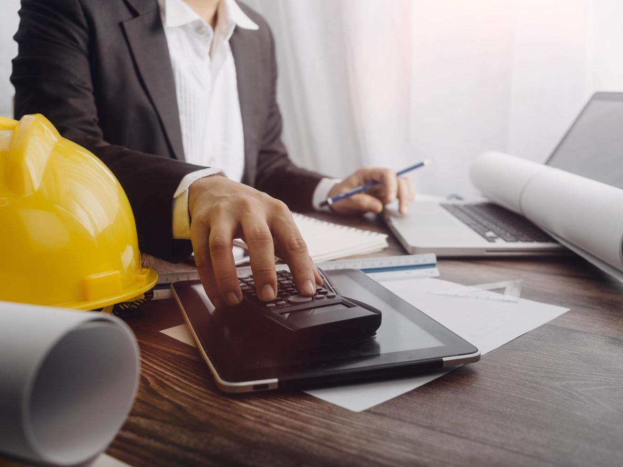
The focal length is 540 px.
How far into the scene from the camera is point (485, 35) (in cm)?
152

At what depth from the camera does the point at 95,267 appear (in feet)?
1.59

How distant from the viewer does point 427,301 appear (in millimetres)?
646

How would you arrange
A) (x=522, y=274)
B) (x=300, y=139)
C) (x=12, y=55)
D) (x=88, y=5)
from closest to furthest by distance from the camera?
(x=522, y=274)
(x=88, y=5)
(x=12, y=55)
(x=300, y=139)

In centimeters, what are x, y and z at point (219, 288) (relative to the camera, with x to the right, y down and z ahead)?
(-9, 5, 52)

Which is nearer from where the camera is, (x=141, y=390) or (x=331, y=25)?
(x=141, y=390)

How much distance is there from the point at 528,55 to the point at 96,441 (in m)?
1.48

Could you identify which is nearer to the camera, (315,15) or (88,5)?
(88,5)

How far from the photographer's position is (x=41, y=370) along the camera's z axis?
1.07 feet

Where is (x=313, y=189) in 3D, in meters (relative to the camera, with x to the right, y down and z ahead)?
(0.01, -0.11, 1.32)

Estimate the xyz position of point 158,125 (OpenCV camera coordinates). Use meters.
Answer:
(-0.32, -0.22, 1.11)

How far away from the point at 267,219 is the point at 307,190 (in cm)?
79

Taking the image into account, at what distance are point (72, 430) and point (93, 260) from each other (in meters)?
0.21

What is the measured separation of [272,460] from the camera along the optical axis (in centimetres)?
34

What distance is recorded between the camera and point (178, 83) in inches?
48.4

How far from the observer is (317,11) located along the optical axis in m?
1.87

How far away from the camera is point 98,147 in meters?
0.85

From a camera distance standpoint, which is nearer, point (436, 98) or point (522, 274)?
point (522, 274)

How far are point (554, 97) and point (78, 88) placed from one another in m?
1.18

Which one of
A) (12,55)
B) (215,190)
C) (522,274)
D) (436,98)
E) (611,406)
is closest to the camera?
(611,406)

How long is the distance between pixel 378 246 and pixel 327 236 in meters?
0.09

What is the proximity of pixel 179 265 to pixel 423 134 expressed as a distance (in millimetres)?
1132

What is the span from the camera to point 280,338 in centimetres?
45
